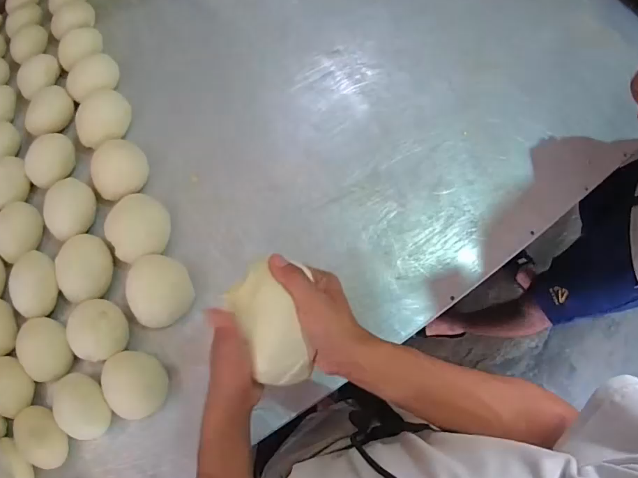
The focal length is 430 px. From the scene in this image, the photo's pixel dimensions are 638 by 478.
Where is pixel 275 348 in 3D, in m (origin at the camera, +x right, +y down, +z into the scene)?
(-0.039, 0.095, 0.368)

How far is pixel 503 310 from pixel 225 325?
0.840 meters

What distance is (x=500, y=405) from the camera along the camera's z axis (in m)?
0.325

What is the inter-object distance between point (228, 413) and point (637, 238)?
667 millimetres

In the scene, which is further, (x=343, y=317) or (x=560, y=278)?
(x=560, y=278)

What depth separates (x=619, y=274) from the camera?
617 mm

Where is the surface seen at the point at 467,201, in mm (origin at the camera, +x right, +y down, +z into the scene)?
(205, -55, 572)

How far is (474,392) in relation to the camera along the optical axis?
1.099 feet

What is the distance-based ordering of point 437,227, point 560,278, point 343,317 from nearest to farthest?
point 343,317 → point 437,227 → point 560,278

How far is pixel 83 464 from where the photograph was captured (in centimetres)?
45.0

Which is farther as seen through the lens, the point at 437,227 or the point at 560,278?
the point at 560,278

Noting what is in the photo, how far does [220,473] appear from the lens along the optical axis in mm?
349

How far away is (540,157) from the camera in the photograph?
1.989 feet

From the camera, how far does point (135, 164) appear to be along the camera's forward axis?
536 mm

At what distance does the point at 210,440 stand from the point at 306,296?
0.536 feet

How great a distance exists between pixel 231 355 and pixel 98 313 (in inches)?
8.76

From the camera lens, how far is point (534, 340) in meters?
1.291

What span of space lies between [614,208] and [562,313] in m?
0.244

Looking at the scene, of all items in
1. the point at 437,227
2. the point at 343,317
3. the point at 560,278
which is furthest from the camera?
the point at 560,278

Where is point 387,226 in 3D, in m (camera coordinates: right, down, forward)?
(0.088, -0.017, 0.556)

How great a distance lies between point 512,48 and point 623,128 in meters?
0.252

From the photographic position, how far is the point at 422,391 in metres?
0.350
